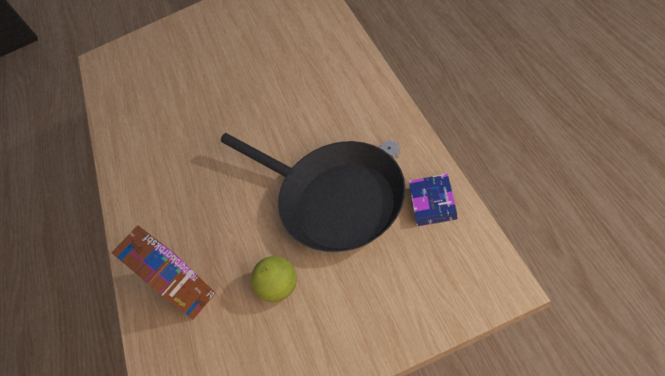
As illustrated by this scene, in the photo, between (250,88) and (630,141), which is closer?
(250,88)

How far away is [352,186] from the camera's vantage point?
1.080 m

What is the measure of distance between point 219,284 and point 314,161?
0.297 meters

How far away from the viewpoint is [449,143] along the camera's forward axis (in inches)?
83.73

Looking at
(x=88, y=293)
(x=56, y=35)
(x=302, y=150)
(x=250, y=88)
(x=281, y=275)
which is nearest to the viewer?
(x=281, y=275)

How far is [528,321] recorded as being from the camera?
1705mm

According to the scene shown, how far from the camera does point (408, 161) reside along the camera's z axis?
3.566 ft

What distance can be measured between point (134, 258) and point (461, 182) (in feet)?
1.926

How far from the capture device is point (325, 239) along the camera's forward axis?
1.030 m

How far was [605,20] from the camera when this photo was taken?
7.481ft

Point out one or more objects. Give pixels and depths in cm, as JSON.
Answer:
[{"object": "box", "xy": [164, 271], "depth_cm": 88.9}, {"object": "gear", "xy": [391, 148], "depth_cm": 108.9}]

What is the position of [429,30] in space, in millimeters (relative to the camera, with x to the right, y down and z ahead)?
(430, -701, 2482)

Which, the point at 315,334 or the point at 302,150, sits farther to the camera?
the point at 302,150

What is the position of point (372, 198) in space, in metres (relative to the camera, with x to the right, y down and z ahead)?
(0.076, 0.020, 1.055)

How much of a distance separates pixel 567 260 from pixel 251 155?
1167mm

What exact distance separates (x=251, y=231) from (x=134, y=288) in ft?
0.813

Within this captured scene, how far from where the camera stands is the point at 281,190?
3.488 ft

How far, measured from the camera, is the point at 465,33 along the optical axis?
2421 mm
